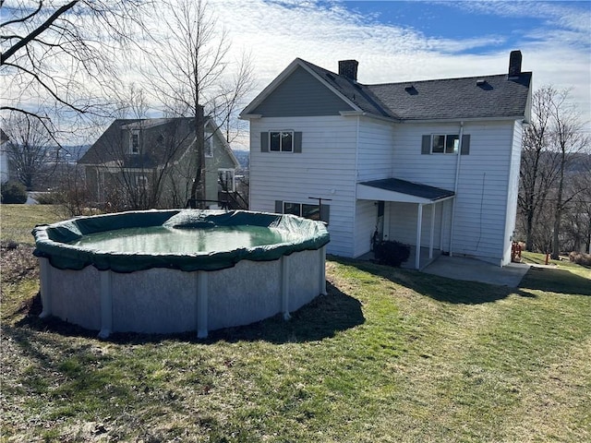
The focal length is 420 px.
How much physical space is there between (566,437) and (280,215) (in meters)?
8.12

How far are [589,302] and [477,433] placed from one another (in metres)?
8.39

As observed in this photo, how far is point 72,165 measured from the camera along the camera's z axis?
19500 millimetres

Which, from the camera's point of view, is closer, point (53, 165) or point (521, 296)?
point (521, 296)

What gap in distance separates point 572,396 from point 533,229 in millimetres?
31735

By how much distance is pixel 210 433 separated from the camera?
11.2 feet

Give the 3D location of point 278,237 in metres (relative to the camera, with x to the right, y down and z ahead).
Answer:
(-0.38, 0.36, 9.52)

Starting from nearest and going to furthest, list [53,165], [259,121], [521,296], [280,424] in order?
[280,424]
[521,296]
[259,121]
[53,165]

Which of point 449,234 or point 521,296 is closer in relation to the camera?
point 521,296

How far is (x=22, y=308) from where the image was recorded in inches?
282

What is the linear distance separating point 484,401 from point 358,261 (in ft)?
27.2

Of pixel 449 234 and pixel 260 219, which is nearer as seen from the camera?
pixel 260 219

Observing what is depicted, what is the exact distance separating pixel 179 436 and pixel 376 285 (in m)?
6.67

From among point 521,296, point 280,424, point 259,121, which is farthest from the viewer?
point 259,121

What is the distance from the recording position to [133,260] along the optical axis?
5.72 meters

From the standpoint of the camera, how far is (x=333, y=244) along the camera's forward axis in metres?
14.2

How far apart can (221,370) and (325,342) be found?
5.54ft

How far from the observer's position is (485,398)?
14.9 ft

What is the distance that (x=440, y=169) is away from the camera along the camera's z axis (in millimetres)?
15422

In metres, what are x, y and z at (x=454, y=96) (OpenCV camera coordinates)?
(5.99, -4.70, 15.87)

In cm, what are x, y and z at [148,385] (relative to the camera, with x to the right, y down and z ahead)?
(-144, 160, 412)

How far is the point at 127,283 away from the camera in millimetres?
5840

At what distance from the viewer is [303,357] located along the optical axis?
16.7 feet
